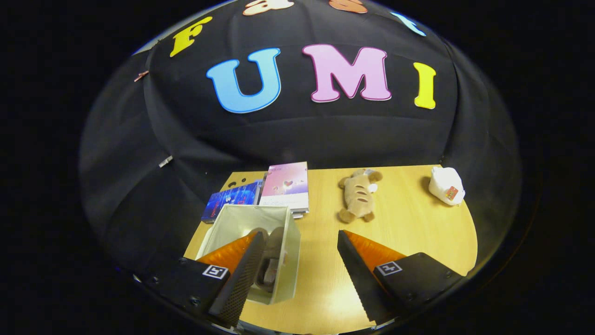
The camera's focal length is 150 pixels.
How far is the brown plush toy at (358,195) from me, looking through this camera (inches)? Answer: 18.3 in
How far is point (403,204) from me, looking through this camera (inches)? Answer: 18.3 in
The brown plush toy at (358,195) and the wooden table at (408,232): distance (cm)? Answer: 23.4 cm
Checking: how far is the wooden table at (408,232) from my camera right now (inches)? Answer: 14.4 in
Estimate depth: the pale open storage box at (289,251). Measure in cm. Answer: 30.1 cm
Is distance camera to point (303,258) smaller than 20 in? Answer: Yes
